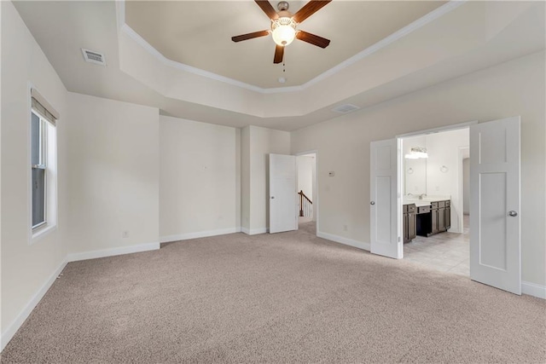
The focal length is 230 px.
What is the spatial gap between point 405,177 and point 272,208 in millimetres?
4391

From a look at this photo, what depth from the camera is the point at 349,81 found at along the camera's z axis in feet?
12.8

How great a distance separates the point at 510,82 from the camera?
9.28 feet

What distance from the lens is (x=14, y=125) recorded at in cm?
205

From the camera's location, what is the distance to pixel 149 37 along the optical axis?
10.5 ft

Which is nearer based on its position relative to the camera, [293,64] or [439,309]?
[439,309]

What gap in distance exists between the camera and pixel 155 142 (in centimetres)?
458

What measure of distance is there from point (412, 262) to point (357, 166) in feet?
6.43

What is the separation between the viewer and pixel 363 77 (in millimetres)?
3672

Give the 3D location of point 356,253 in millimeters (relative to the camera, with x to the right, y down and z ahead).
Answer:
(1532, 1320, 4281)

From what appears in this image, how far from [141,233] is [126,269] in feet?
3.46

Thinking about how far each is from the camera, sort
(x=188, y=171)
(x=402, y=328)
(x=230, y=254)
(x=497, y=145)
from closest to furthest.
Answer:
(x=402, y=328), (x=497, y=145), (x=230, y=254), (x=188, y=171)

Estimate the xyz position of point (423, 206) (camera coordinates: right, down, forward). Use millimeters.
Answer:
(3469, 570, 5355)

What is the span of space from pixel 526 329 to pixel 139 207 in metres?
5.40

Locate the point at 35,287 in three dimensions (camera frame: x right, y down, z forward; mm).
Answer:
(-2517, 1121, 2463)

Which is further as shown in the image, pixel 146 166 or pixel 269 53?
pixel 146 166

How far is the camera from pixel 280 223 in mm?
6129

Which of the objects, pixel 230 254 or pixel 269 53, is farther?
pixel 230 254

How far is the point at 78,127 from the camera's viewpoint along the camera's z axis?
3.93 meters

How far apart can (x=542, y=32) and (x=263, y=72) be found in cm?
344

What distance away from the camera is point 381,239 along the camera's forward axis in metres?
4.20

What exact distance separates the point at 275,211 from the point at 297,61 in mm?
3551

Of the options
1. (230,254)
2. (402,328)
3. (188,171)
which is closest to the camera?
(402,328)
